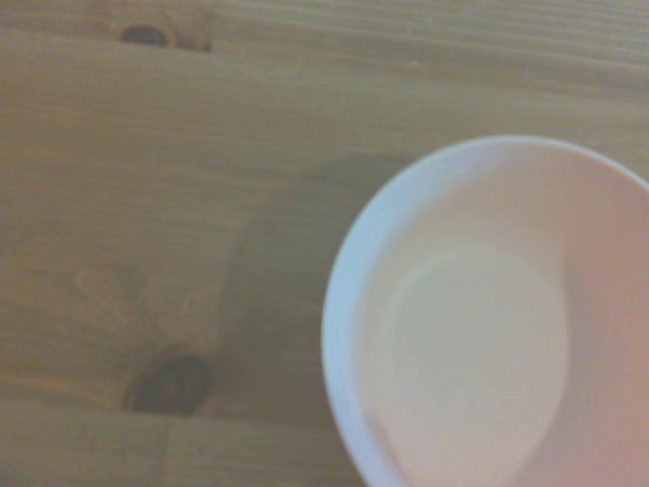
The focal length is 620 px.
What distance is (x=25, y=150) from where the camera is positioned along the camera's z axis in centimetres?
25.2

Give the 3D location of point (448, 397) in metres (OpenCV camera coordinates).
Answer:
(0.047, 0.057, 0.236)

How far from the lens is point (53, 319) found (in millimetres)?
236

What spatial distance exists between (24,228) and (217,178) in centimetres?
7.6

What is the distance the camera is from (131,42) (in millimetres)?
266

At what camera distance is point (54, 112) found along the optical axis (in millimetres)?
256

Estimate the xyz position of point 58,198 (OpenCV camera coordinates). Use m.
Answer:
(-0.104, -0.019, 0.248)

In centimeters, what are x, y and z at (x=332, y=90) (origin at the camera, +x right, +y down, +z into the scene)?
(0.4, -6.7, 26.6)

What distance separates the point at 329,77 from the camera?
0.27 m

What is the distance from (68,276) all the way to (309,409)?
0.10 m

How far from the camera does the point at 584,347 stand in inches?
9.49

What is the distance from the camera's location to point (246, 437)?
0.745 ft

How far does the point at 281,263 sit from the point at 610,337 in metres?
0.13

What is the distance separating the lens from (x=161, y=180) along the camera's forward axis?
25.2 centimetres

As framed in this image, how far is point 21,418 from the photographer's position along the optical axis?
225 millimetres

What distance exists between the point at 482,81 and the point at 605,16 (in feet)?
0.22

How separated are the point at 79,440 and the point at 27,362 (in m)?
0.04

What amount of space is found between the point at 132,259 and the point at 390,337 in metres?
0.10
